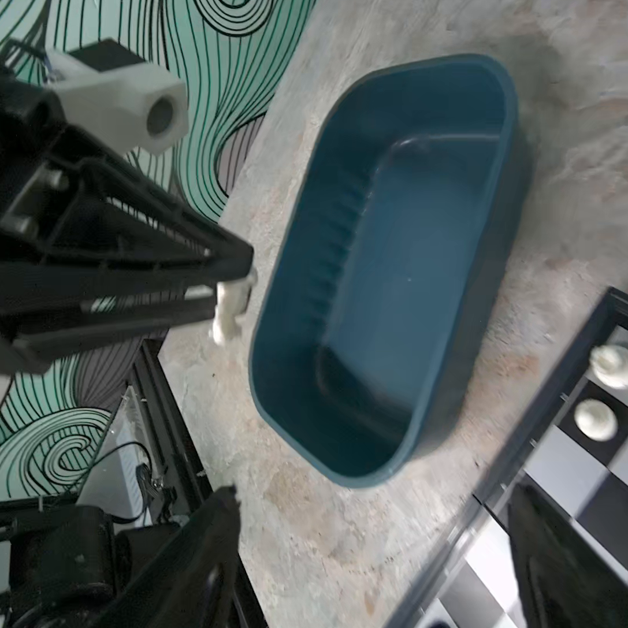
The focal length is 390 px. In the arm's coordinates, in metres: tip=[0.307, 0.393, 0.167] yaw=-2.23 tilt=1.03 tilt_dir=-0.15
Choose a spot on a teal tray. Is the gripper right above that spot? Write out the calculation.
Teal tray: at (401, 244)
Going straight down, the gripper lands at: (543, 478)
Offset right in the image ≈ -0.087 m
Offset up in the image ≈ 0.154 m
Image right, in the arm's axes = (cos(yaw), sin(yaw)) = (cos(-2.23), sin(-2.23)) = (-0.612, -0.790)
Image up, in the arm's axes = (-sin(yaw), cos(yaw)) = (0.790, -0.612)
Move = offset right × image right + offset up × image up = -0.087 × (-0.612, -0.790) + 0.154 × (0.790, -0.612) = (0.175, -0.026) m
Goal = tip + move = (0.307, 0.393) + (0.175, -0.026) = (0.482, 0.367) m
Length of the move = √(0.175² + (-0.026)²) = 0.177 m
Lined up (within 0.02 m)? 0.177 ≥ 0.02, so no
